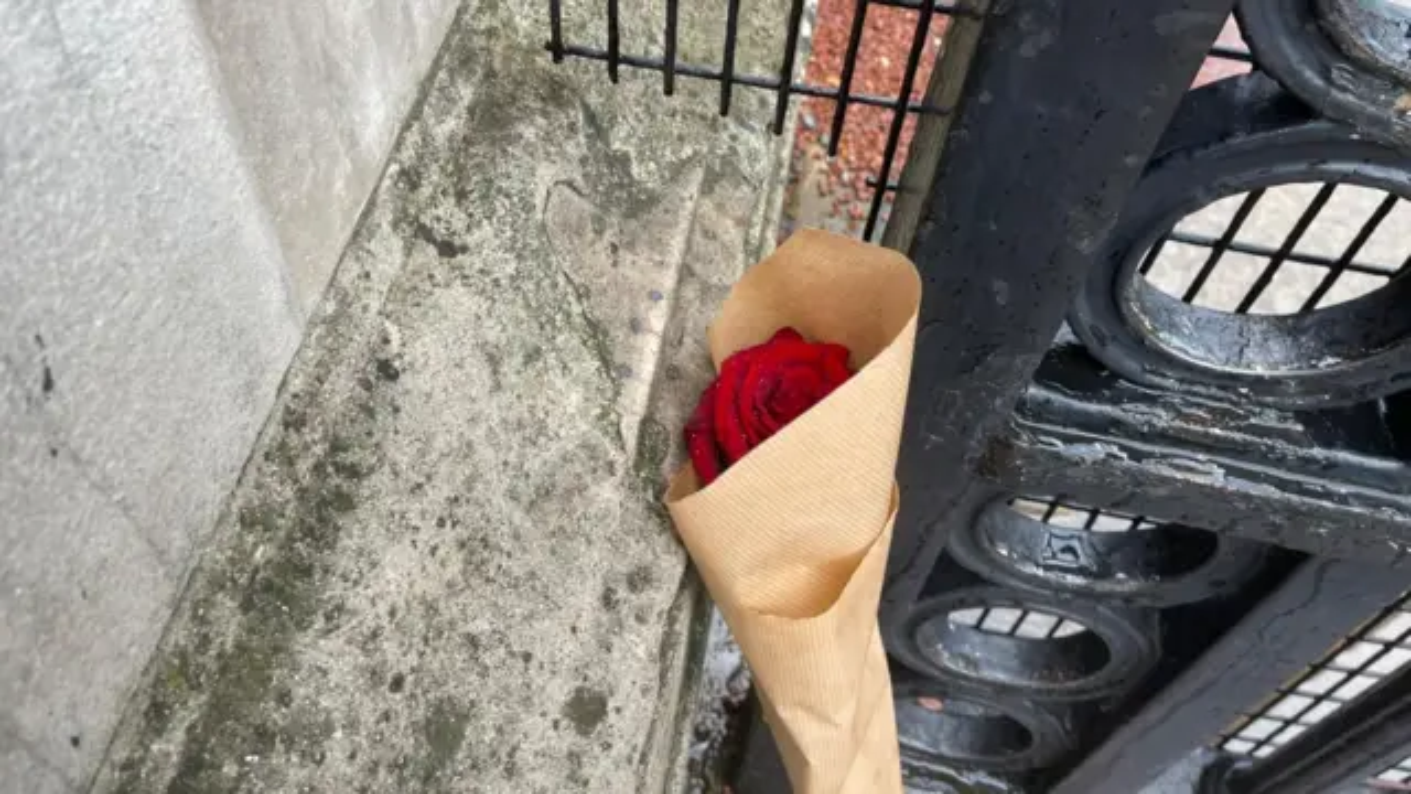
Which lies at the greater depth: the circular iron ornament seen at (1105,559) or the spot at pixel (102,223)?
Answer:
The circular iron ornament seen at (1105,559) is farther.
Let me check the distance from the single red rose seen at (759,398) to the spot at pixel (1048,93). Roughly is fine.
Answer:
I'd say 15 centimeters.
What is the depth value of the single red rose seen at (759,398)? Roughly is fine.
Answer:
Somewhere near 62 centimeters.
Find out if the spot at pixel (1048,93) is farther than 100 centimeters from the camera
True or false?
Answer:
false
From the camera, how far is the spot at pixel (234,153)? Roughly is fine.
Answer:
Around 52 centimeters.
